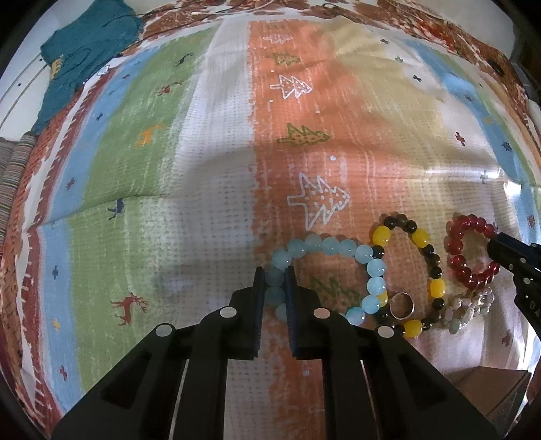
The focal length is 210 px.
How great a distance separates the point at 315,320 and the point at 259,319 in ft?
0.072

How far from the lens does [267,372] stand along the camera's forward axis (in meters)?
0.098

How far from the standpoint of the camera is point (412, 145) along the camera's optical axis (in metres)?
0.146

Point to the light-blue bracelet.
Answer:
(342, 247)

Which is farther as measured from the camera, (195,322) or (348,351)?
(195,322)

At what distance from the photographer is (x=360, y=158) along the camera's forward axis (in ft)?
0.443

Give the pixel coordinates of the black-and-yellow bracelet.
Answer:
[422, 237]

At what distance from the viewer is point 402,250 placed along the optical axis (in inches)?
4.90

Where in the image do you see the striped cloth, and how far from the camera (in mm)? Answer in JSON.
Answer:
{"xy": [202, 190], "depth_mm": 127}

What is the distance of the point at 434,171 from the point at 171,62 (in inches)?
14.26

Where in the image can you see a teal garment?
(84,57)

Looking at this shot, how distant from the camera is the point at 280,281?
117 millimetres

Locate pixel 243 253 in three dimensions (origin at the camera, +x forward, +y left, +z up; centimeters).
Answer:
(12.4, 1.8, -1.8)

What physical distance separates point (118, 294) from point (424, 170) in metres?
0.256

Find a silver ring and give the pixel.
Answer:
(402, 306)

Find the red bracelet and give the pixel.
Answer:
[468, 252]

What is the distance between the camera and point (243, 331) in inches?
2.60

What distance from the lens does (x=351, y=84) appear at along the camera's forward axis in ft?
0.583

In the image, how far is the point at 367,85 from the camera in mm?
177

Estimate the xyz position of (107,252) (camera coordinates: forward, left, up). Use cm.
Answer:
(12.1, 12.9, -2.3)

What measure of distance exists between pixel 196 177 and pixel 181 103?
10.7 centimetres

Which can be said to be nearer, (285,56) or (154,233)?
(154,233)
